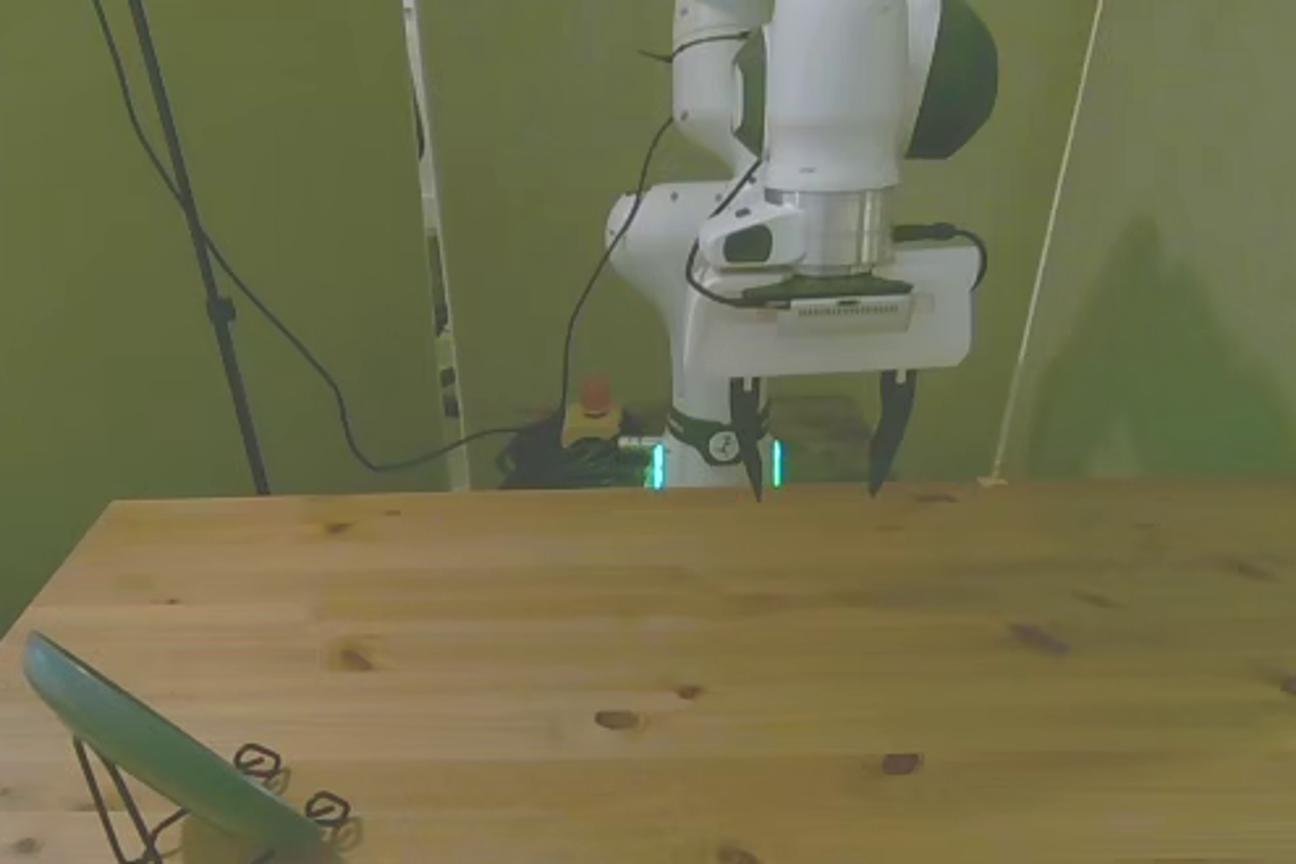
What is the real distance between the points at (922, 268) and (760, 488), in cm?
18.7
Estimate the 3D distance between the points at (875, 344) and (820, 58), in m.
0.19
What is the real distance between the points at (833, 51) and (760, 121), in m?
0.08
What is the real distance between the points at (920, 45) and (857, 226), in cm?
14.5
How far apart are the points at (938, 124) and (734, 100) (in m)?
0.14
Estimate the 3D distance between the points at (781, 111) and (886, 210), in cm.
9.0
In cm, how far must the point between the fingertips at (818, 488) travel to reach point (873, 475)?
4.2
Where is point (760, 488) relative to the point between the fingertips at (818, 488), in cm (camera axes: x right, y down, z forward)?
-4.6, 0.1, -1.1
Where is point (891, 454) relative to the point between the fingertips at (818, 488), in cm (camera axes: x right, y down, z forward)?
4.7, -2.3, -2.6
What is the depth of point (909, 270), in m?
0.68
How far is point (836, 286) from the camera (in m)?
0.67
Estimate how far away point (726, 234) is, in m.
0.67
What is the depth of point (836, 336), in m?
0.70
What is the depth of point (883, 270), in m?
0.68
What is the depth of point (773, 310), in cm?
69.2
